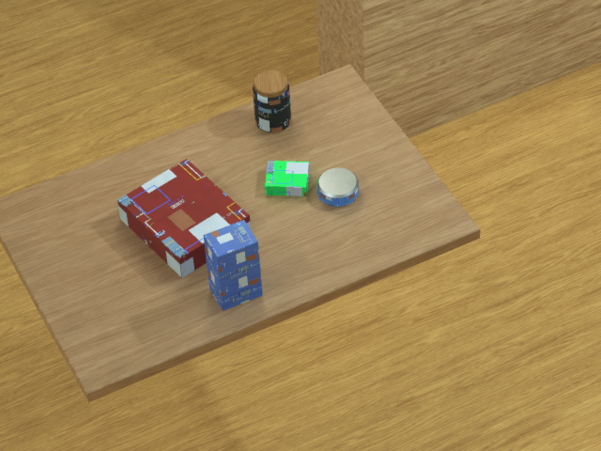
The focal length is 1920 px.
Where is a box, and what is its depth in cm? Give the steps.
Pixel: (286, 178)
Endpoints: (266, 177), (308, 179)
Size in the image = √((308 - 266)² + (179 - 177)²) = 42 px
Real size ≈ 8.7 cm
Depth = focal length · real size / size in the image = 1920 · 8.7 / 42 = 397.7 cm
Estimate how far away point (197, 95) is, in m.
5.369
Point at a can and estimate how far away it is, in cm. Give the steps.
Pixel: (337, 187)
Endpoints: (317, 187), (358, 187)
Size in the image = 358 - 317 = 41 px
Real size ≈ 8.2 cm
Depth = focal length · real size / size in the image = 1920 · 8.2 / 41 = 384.0 cm
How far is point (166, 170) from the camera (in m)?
3.935
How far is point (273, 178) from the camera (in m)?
3.952
